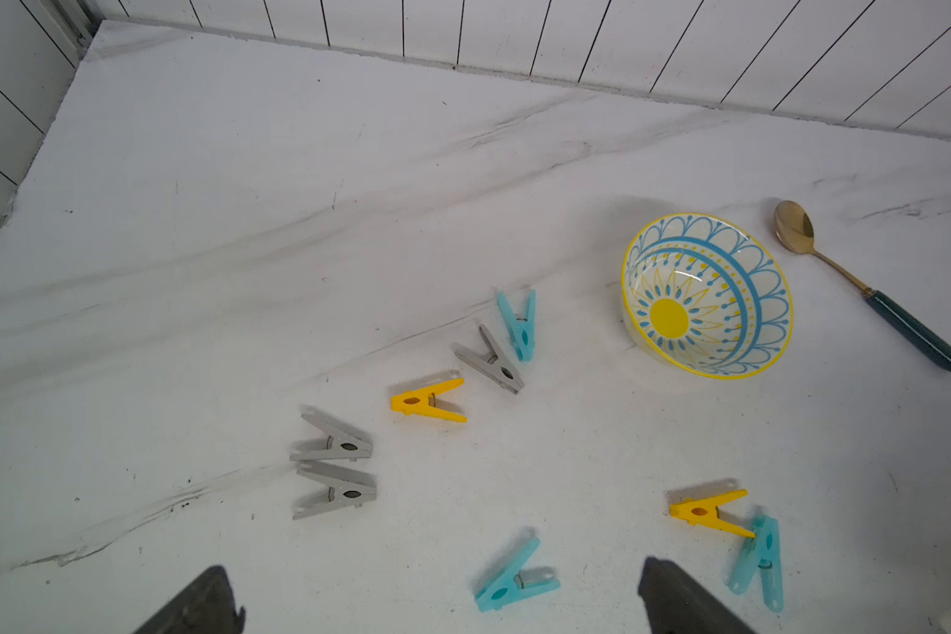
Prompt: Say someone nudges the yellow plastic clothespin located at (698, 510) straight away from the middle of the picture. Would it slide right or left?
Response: right

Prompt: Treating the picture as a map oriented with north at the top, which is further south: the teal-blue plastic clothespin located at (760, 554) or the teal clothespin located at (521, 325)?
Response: the teal-blue plastic clothespin

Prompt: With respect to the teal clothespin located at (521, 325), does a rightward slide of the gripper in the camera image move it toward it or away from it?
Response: toward it

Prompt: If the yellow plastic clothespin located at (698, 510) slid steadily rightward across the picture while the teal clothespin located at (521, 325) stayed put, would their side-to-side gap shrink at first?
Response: no

